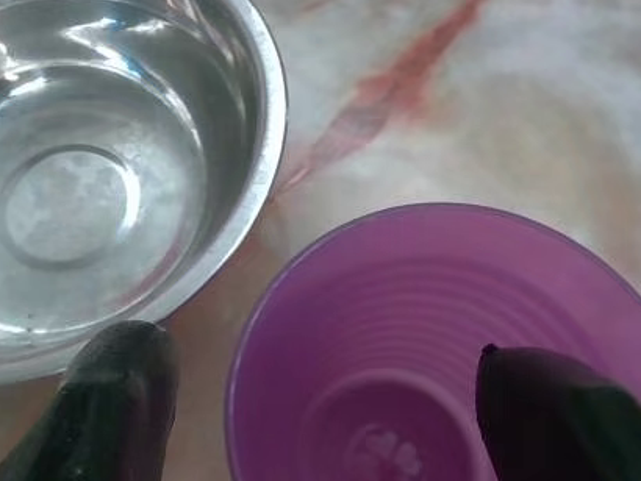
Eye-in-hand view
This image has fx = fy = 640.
Of point <590, 308> and the cup at pixel <391, 466>, nearest the camera position is point <590, 308>.
Measured in 3D, the distance from the cup at pixel <391, 466> to point <615, 16> is 19.4 centimeters.
In this photo, of point <615, 16> and point <238, 102>, the one closer to the camera is point <238, 102>.
The Euclidean distance from point <2, 75> to point <116, 388> measures 17.8 centimeters.
